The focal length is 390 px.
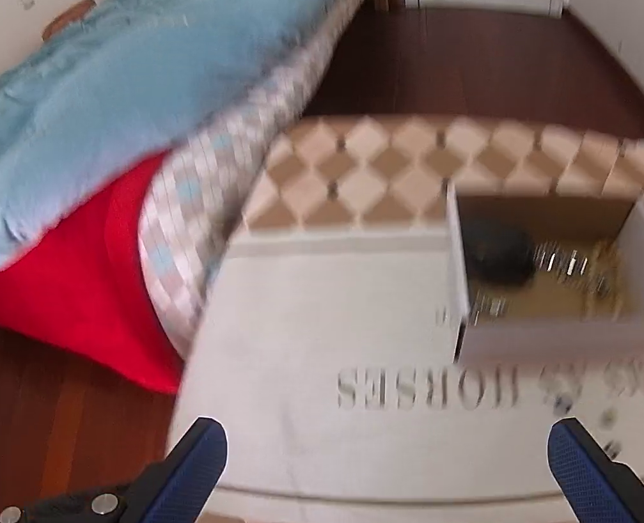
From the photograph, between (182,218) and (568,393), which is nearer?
(568,393)

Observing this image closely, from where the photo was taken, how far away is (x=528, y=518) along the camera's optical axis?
202 mm

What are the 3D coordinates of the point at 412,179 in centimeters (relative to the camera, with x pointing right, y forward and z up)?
(9.6, 41.3, 9.1)

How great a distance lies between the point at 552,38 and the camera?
1.51 meters

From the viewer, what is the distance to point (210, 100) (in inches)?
19.29

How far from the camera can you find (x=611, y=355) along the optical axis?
0.830 ft

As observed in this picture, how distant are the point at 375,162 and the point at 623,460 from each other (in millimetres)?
391

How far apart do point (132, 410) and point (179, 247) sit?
61.7 cm

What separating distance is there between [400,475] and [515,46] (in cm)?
188.5

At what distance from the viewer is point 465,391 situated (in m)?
0.27

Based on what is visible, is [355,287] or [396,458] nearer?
[396,458]

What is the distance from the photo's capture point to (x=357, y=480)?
9.87 inches

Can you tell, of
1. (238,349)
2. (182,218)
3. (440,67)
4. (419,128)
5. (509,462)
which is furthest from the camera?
(440,67)

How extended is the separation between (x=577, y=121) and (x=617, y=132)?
15.6 centimetres

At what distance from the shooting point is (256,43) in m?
0.52

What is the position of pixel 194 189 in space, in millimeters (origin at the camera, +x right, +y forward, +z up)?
(-155, 451, 88)

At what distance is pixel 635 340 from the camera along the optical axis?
0.23 m
